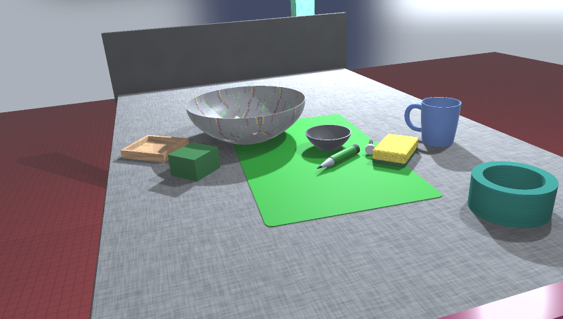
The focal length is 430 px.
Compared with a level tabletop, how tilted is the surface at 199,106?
about 67 degrees

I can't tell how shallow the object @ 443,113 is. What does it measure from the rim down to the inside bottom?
about 3 in

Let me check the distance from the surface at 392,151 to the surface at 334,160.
about 4 in

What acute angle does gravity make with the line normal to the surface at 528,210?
about 90 degrees

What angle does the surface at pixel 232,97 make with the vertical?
about 22 degrees

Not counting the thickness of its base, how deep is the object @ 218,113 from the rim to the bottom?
about 3 in

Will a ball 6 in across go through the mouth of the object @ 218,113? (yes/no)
yes

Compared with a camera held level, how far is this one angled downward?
about 23 degrees

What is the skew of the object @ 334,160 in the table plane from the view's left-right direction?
about 45 degrees

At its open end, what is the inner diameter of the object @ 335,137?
about 3 in

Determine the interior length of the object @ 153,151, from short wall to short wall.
about 3 in

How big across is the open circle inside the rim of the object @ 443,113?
about 3 in

